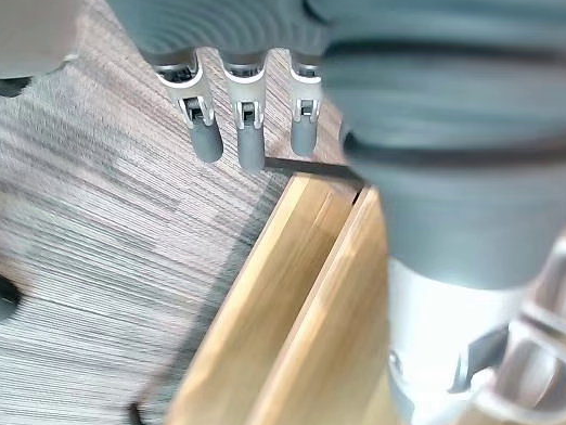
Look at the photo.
### What's the camera depth reading for pixel (473,301)? Use cm. Leave out the unit.
6.3

### Say which is more distant from the camera: pixel (401,207) or pixel (35,115).
pixel (35,115)

### Let me know the depth of pixel (64,403). Use cm. Leave out the unit.
52.1

### Find the distance between pixel (86,352) and the camera. Use cm. Leave out the unit.
52.6

### Depth estimate for pixel (16,309), please. Use cm. Leave out the unit.
44.7

